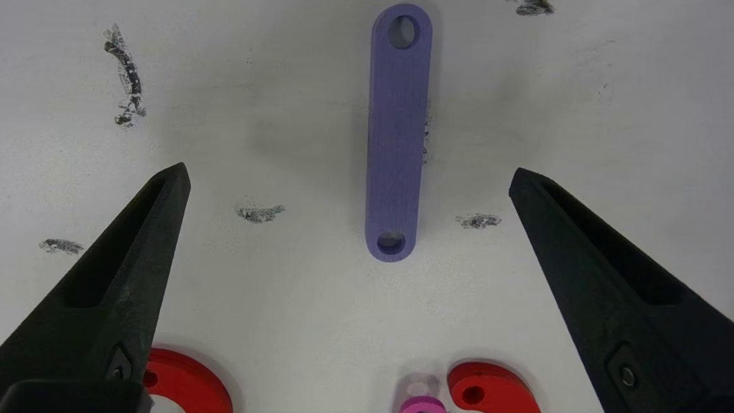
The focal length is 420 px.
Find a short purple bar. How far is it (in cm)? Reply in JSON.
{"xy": [398, 134], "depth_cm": 13.9}
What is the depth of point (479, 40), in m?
0.137
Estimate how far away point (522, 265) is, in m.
0.163
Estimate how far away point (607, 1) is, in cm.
13.3
